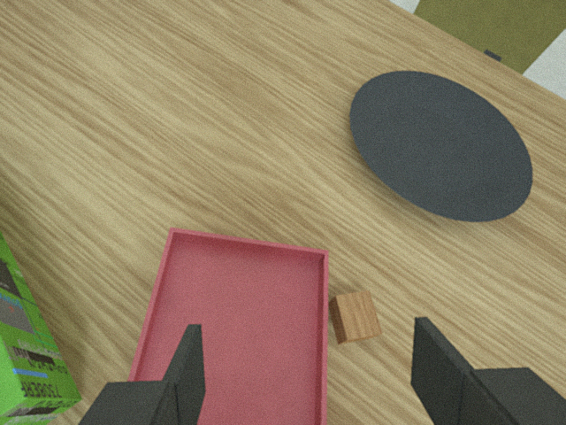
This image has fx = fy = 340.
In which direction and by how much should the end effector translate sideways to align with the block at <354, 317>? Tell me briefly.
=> Close to 2.3in right.
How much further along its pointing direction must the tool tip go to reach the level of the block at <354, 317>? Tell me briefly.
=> Around 6.7in forward.
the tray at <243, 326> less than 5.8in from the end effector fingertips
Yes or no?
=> No
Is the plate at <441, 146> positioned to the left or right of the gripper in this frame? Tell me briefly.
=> Going by the photo, right.
